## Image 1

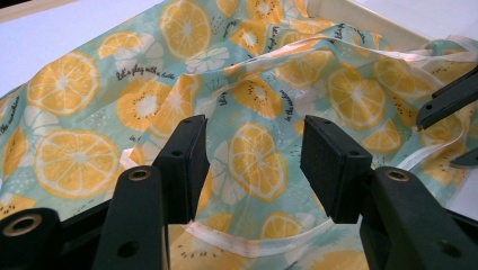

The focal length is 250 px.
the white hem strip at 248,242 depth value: 0.126 metres.
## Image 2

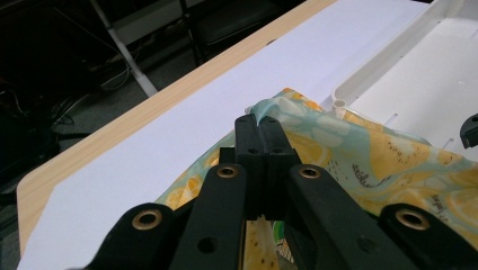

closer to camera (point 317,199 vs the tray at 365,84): Point 317,199.
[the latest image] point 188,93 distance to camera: 0.478 metres.
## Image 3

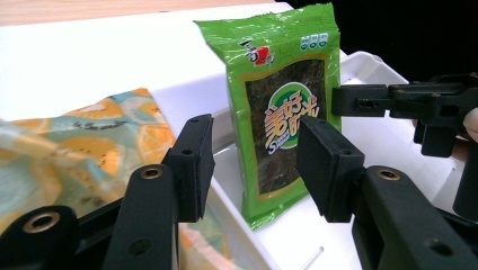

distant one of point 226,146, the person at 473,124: Point 226,146.
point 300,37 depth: 0.172 metres.
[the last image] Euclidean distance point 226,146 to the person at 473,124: 0.175 metres.
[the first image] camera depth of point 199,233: 0.131 metres.
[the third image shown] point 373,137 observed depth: 0.296 metres.
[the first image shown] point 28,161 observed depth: 0.153 metres.
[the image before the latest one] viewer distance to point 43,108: 1.610 metres.
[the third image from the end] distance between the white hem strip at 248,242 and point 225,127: 0.077 metres.
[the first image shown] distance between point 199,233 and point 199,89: 0.098 metres.
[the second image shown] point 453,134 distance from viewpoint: 0.284 metres.
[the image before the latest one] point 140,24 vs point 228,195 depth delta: 1.396 metres.
